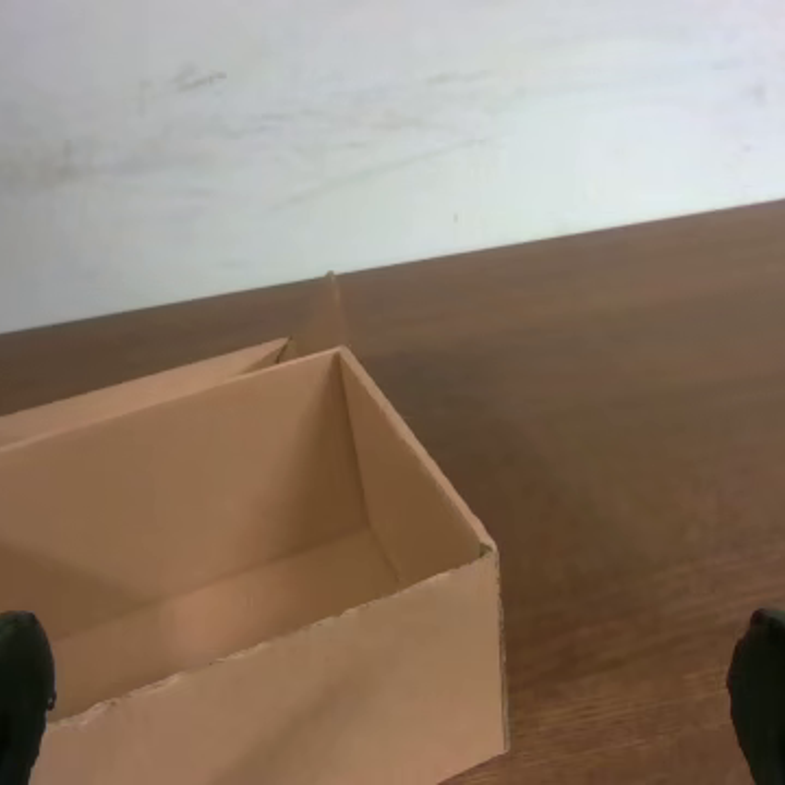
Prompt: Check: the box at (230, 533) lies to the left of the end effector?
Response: yes

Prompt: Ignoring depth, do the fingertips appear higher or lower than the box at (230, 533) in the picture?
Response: lower

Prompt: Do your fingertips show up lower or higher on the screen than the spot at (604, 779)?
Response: higher

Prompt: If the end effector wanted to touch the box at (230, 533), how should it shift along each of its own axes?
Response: left: 7.8 cm, down: 12.4 cm and forward: 18.7 cm

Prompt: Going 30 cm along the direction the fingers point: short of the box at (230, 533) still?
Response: no

